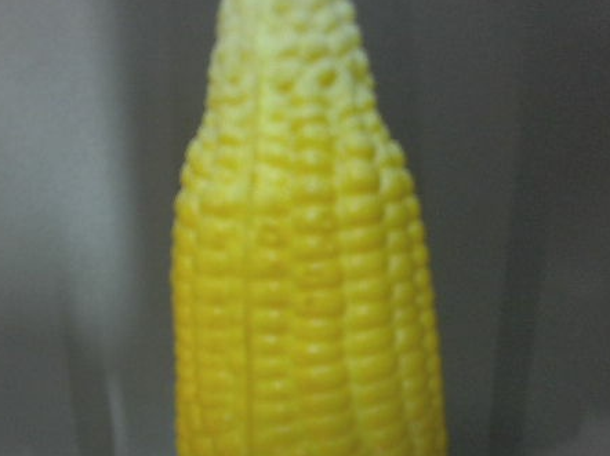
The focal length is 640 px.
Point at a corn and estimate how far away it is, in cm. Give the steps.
Pixel: (312, 436)
Endpoints: (171, 275), (426, 267)
Size in the image = √((426 − 171)² + (275 − 267)²) = 255 px
Physical size ≈ 4.2 cm
Depth = focal length × physical size / size in the image = 640 × 4.2 / 255 = 10.5 cm
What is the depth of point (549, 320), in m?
0.141
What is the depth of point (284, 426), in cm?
9.9
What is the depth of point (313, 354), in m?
0.097
